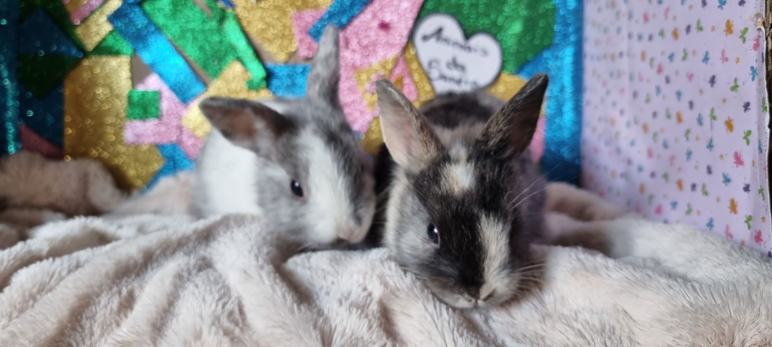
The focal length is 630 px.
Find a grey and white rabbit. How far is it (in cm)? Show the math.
Pixel: (464, 190)
Opposite edges: (457, 93), (471, 306)
Span in pixels = sqrt((471 - 457)^2 + (306 - 93)^2) = 213 px
Actual span ≈ 9.1 cm
Depth = focal length * actual span / span in pixels = 630 * 9.1 / 213 = 26.9 cm
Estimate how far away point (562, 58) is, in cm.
41.4
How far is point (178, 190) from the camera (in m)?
0.391
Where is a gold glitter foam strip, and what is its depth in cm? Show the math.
Pixel: (104, 120)
Opposite edges: (82, 60), (130, 186)
Span in pixels = sqrt((130 - 82)^2 + (186 - 60)^2) = 135 px
Actual span ≈ 8.6 cm
Depth = focal length * actual span / span in pixels = 630 * 8.6 / 135 = 40.1 cm
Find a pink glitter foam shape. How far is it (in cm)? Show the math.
Pixel: (163, 122)
Opposite edges: (138, 84), (190, 158)
Span in pixels = sqrt((190 - 138)^2 + (158 - 84)^2) = 90 px
Actual span ≈ 5.9 cm
Depth = focal length * actual span / span in pixels = 630 * 5.9 / 90 = 41.3 cm
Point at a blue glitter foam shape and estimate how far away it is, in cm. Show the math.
Pixel: (44, 114)
Opposite edges: (22, 84), (62, 145)
Span in pixels = sqrt((62 - 22)^2 + (145 - 84)^2) = 73 px
Actual span ≈ 4.6 cm
Depth = focal length * actual span / span in pixels = 630 * 4.6 / 73 = 39.7 cm
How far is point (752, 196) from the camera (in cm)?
26.4
